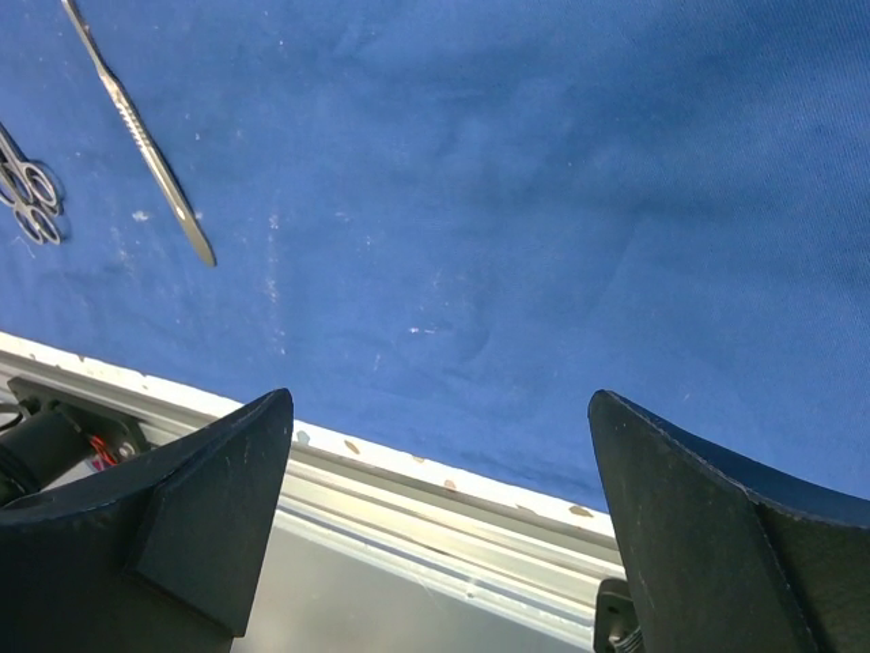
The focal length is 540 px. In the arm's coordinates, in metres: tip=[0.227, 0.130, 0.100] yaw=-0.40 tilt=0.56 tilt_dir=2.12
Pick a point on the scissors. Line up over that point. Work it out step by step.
Scissors: at (29, 191)
Going straight down, the gripper lands at: (539, 277)
Gap right in the picture ≈ -0.344 m
Gap up in the picture ≈ -0.012 m, after correcting for the viewing angle (in raw pixels, the point is above the landing spot)
Picture right, in the arm's axes = (cos(yaw), sin(yaw)) = (cos(-0.40), sin(-0.40)) = (0.921, -0.389)
Picture up, in the arm's axes = (-sin(yaw), cos(yaw)) = (0.389, 0.921)
Move = gap right × picture right + gap up × picture up = -0.344 × (0.921, -0.389) + (-0.012) × (0.389, 0.921) = (-0.321, 0.123) m
Target = tip + move = (0.227, 0.130) + (-0.321, 0.123) = (-0.094, 0.253) m
Length of the move = √((-0.321)² + 0.123²) = 0.344 m
Lined up already (within 0.02 m)? 0.344 ≥ 0.02, so no
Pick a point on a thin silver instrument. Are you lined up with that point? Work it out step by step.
Thin silver instrument: at (161, 170)
Going straight down, the gripper lands at: (539, 277)
Gap right in the picture ≈ -0.201 m
Gap up in the picture ≈ 0.019 m
Picture right, in the arm's axes = (cos(yaw), sin(yaw)) = (cos(-0.40), sin(-0.40)) = (0.921, -0.389)
Picture up, in the arm's axes = (-sin(yaw), cos(yaw)) = (0.389, 0.921)
Move = gap right × picture right + gap up × picture up = -0.201 × (0.921, -0.389) + 0.019 × (0.389, 0.921) = (-0.178, 0.096) m
Target = tip + move = (0.227, 0.130) + (-0.178, 0.096) = (0.049, 0.226) m
Length of the move = √((-0.178)² + 0.096²) = 0.202 m
Lined up (within 0.02 m)? 0.202 ≥ 0.02, so no
